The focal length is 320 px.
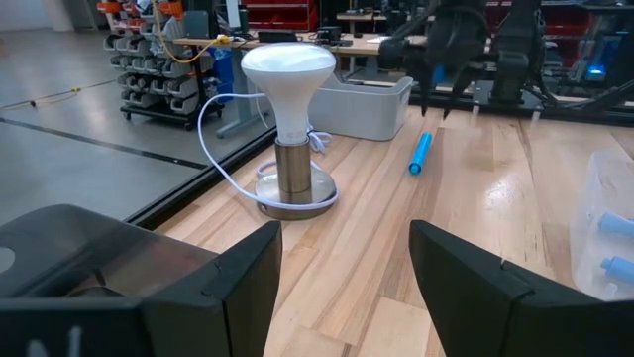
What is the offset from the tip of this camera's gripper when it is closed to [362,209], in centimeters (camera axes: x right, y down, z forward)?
(4.0, 1.4, 27.0)

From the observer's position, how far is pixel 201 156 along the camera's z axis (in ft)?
8.431

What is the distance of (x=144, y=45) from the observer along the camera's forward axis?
284.5 cm

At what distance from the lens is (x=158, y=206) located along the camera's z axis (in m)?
0.365

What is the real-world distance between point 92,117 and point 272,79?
13.104ft

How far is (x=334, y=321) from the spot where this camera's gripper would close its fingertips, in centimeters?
16.7

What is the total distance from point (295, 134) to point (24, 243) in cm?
24.5

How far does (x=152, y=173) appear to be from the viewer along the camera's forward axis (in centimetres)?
232.6

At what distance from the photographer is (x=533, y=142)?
53.8 centimetres

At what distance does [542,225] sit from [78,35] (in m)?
7.713

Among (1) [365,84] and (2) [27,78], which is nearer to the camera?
(1) [365,84]

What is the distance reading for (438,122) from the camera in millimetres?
625

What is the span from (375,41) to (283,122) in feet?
7.097

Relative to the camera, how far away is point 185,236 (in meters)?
0.347

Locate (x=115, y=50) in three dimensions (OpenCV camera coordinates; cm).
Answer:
(-194.1, -125.0, 301.5)

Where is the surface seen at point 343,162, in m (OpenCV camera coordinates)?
(0.035, -0.030, 0.485)

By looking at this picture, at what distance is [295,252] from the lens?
0.318 m

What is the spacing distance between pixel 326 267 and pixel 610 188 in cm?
38.5

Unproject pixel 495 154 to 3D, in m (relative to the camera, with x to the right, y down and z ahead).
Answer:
(0.277, -0.043, 0.503)

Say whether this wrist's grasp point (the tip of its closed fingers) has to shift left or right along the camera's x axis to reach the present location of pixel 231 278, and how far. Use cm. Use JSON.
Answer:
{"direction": "left", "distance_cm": 2.8}

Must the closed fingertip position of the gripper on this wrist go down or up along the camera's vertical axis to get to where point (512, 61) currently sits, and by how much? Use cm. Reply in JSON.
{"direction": "up", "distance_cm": 16.0}

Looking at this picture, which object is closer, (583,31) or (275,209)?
(275,209)

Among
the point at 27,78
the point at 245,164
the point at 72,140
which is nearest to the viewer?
the point at 245,164

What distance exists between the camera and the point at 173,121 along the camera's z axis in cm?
321.0

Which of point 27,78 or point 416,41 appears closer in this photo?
point 416,41

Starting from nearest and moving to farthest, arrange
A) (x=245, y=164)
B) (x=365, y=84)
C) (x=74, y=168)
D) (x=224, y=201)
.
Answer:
(x=224, y=201) < (x=245, y=164) < (x=365, y=84) < (x=74, y=168)

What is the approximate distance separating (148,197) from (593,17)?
4704 mm
